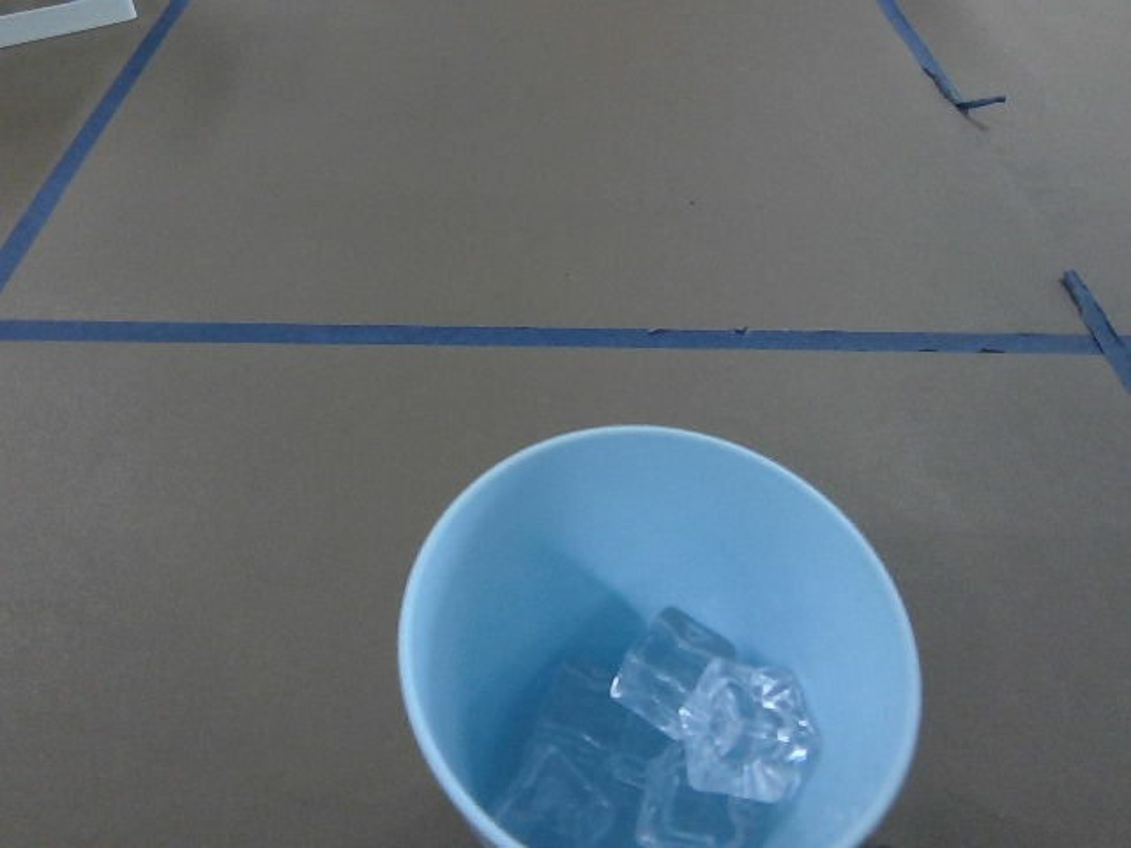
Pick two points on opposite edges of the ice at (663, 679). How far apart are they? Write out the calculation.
True size ≈ 2.2 cm
Edge pixels: (640, 715), (700, 623)
Size in the image = √((700 - 640)² + (715 - 623)²) = 110 px
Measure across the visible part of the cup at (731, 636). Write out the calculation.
True size ≈ 8.0 cm
Edge pixels: (400, 636), (912, 636)
Size in the image = 912 - 400 = 512 px
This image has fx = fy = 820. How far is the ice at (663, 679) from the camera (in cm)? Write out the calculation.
Distance = focal length · true size / size in the image = 820 · 2.2 / 110 = 16.4 cm
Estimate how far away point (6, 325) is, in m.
0.28
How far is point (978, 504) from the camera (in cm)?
24.7
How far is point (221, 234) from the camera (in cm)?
31.5
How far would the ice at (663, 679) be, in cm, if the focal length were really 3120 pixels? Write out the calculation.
Distance = focal length · true size / size in the image = 3120 · 2.2 / 110 = 62.4 cm
